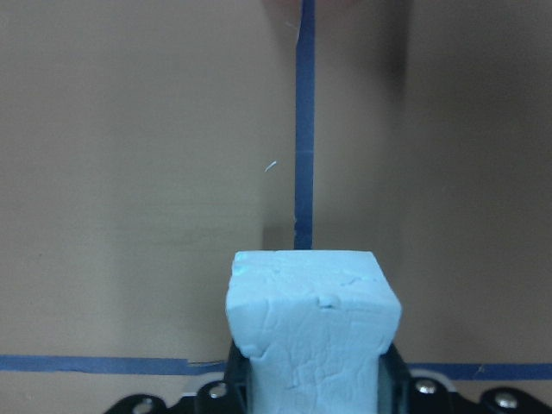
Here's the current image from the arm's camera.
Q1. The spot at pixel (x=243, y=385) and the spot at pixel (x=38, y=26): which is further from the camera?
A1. The spot at pixel (x=38, y=26)

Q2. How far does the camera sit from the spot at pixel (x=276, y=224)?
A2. 0.22 m

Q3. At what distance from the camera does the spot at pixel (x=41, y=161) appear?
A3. 0.22 m

